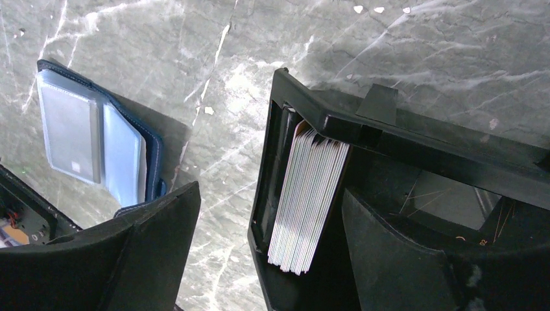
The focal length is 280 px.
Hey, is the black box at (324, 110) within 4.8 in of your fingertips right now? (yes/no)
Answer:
Yes
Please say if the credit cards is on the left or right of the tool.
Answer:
Right
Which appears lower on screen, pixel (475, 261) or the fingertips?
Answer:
Pixel (475, 261)
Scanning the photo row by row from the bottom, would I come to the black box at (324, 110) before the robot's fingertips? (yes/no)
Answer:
No
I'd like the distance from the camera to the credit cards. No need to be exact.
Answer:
5 in
